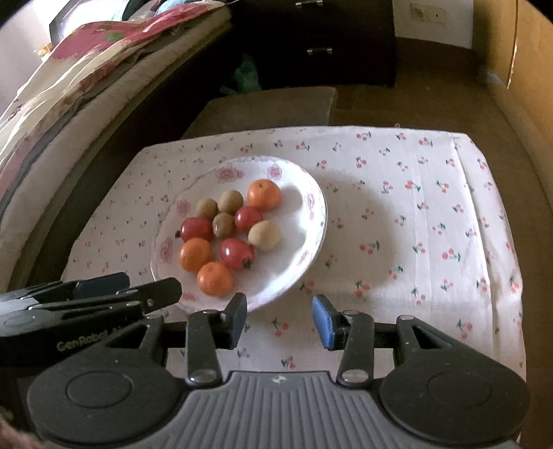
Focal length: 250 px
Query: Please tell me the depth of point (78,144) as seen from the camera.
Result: 331 millimetres
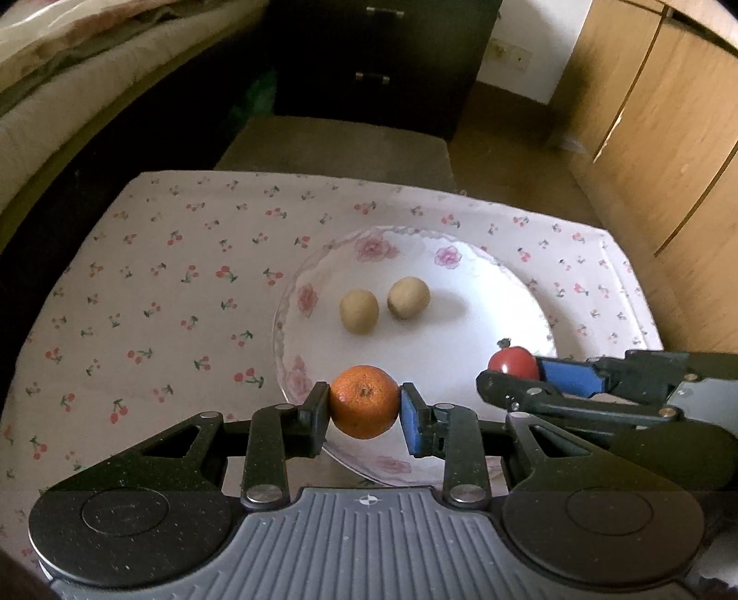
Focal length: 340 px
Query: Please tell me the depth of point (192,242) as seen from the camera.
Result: 261 millimetres
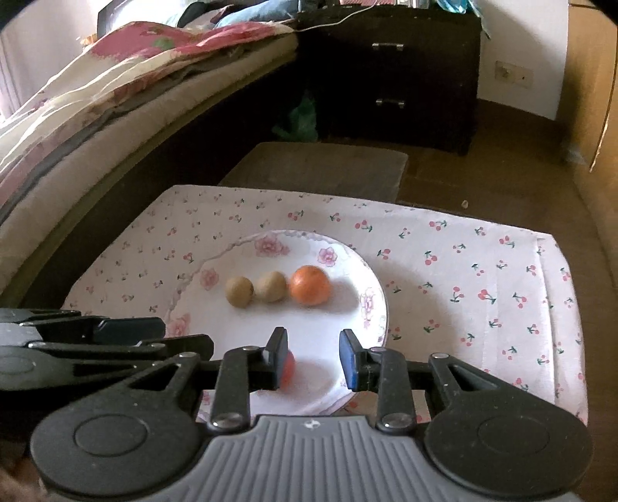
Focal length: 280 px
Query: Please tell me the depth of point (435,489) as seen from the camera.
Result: 35 millimetres
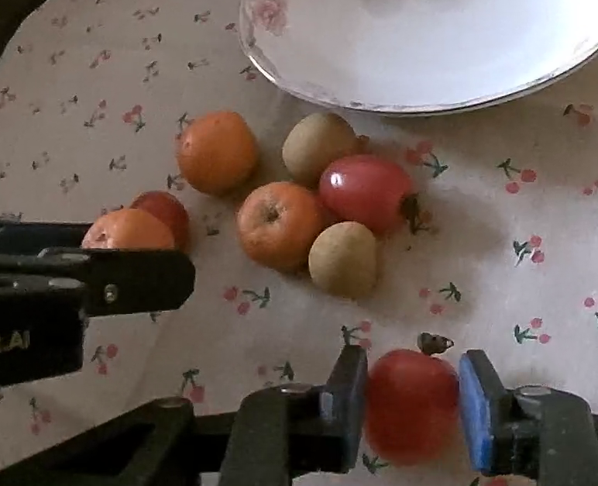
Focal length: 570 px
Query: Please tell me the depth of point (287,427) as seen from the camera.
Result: 89 millimetres
